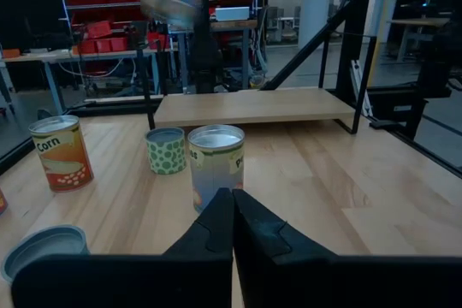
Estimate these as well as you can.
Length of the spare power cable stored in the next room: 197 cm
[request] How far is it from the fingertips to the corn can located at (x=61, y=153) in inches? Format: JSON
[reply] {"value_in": 14.6}
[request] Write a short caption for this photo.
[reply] A robot gripper faces a few cans on a wooden tabletop.
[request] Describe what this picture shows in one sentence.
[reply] Several cans stand on a light wooden table in a workshop-like room, with a low wooden shelf behind them and a dark gripper at the bottom of the view.
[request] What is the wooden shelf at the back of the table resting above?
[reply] The wooden tabletop
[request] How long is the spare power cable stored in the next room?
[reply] The spare power cable is 197 cm long.
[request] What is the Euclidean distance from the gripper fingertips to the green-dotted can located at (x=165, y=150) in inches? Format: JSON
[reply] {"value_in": 13.5}
